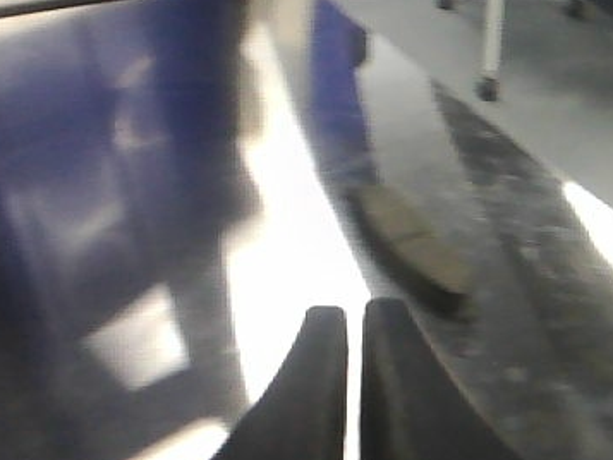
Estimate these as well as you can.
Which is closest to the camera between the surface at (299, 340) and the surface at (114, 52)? The surface at (299, 340).
